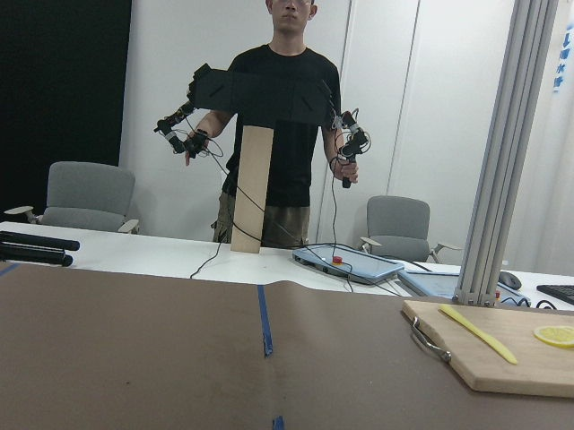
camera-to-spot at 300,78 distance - 146 cm
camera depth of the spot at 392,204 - 260 cm
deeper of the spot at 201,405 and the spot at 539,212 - the spot at 539,212
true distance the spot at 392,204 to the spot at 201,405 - 227 cm
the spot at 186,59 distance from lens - 239 cm
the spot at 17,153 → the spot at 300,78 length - 163 cm
